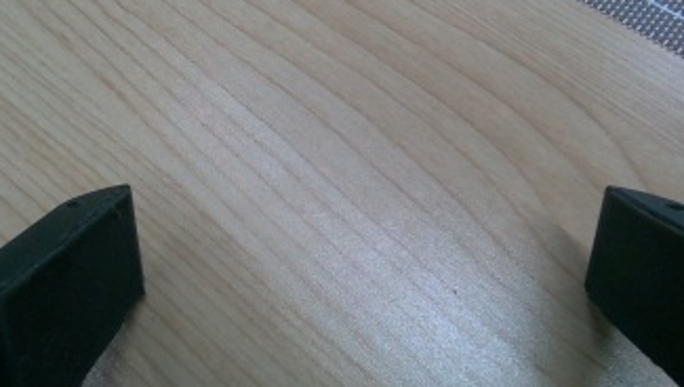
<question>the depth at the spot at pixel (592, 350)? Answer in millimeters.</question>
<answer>I'd say 94 millimeters.</answer>
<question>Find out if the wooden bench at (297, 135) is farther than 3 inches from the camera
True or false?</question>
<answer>true</answer>
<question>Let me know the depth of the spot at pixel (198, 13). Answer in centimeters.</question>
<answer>About 12.7 centimeters.</answer>
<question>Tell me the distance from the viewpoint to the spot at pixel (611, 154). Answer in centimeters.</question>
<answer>The camera is 11.2 centimeters from the spot at pixel (611, 154).</answer>
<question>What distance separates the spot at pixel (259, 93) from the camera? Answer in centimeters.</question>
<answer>Its depth is about 11.6 centimeters.</answer>
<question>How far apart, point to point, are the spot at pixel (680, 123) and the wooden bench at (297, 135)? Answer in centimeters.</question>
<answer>~9.6 centimeters</answer>
